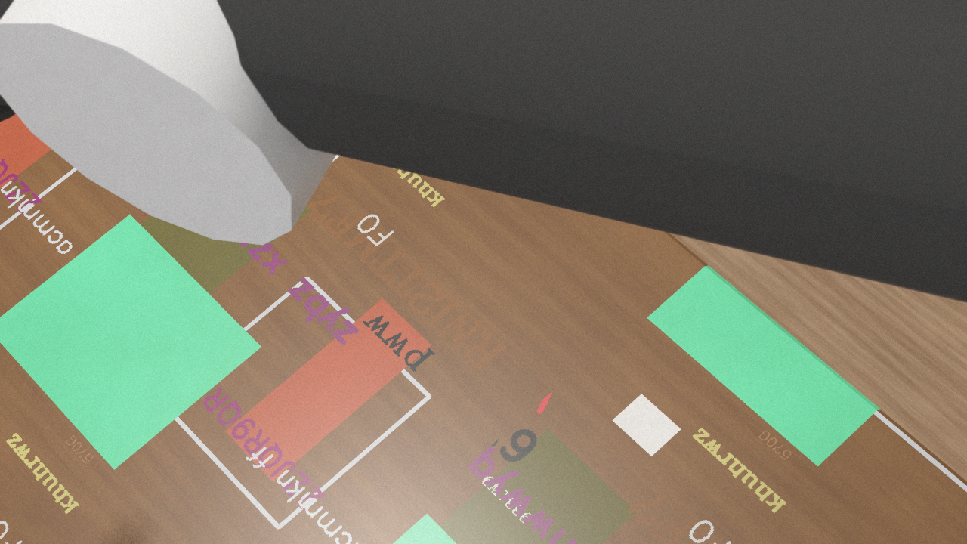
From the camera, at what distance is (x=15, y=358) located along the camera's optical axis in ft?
2.524

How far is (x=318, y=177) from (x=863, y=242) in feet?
0.497

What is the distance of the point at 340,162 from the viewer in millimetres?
797

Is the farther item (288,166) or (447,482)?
(447,482)

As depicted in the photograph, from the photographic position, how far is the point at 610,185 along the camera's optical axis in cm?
31.7

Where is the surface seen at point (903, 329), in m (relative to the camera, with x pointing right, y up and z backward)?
(0.333, -0.045, -1.499)

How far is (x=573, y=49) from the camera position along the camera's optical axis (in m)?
0.310

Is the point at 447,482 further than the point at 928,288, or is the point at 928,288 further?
the point at 447,482

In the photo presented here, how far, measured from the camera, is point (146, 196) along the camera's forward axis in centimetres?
42.3

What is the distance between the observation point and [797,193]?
28.7 centimetres

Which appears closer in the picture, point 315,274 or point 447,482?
point 447,482

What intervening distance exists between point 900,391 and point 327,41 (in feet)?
3.881

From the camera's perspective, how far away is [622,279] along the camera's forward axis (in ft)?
2.469

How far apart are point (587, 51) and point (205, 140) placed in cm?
10.5

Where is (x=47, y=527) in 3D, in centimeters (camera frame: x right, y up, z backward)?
(-16.8, -9.9, -73.0)

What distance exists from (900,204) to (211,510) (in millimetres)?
491

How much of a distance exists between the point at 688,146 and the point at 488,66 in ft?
0.145

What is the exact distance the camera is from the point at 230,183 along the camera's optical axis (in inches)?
15.58

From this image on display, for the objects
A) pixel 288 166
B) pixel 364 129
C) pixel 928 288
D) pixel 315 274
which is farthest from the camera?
pixel 315 274

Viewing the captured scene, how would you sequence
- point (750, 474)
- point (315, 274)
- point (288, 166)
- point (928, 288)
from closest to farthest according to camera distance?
point (928, 288), point (288, 166), point (750, 474), point (315, 274)

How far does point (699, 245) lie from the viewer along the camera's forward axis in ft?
5.116

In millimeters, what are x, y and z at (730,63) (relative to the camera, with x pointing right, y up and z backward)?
(38, 32, -289)

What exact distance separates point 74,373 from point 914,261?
0.536 meters
